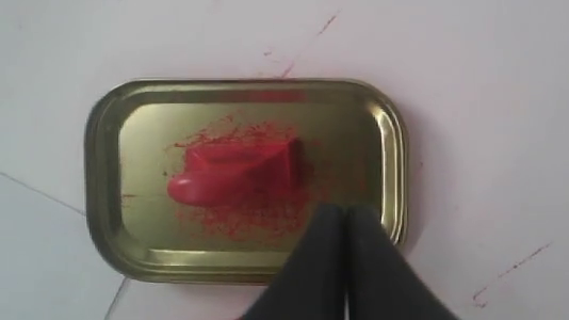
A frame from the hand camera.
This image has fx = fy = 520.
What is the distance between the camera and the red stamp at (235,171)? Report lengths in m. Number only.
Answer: 0.221
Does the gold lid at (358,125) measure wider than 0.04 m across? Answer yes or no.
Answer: yes
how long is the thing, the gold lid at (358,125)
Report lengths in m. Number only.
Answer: 0.140
